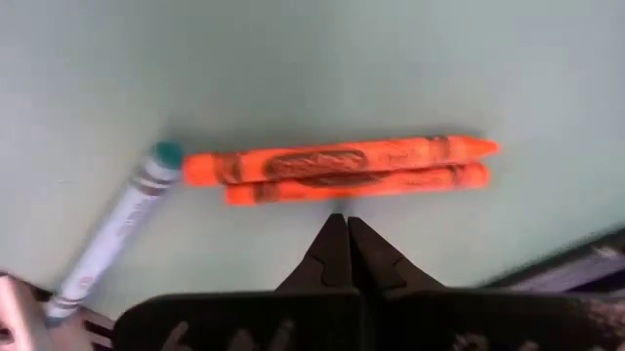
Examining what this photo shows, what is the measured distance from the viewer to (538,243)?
5.95 inches

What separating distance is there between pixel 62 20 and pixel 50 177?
0.046m

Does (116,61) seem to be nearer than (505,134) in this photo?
Yes

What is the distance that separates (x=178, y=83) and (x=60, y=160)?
0.134 feet

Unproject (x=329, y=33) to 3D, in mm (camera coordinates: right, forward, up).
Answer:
(3, 74, 34)

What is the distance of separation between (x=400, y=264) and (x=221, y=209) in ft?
0.203

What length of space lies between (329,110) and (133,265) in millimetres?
92

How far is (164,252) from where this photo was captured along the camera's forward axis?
11.4 centimetres

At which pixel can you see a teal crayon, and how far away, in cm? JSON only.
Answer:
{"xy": [112, 234], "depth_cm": 9.8}

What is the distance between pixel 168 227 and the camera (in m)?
0.106

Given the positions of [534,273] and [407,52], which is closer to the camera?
[407,52]

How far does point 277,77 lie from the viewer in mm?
79

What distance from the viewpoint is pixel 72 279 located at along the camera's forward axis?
0.343 ft

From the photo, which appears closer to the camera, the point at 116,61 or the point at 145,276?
the point at 116,61

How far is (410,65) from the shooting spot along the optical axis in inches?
3.23

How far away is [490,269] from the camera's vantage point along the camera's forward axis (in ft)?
0.525

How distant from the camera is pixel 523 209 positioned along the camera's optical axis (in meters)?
0.132

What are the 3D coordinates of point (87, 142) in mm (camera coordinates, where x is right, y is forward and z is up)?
(-61, 82, 9)
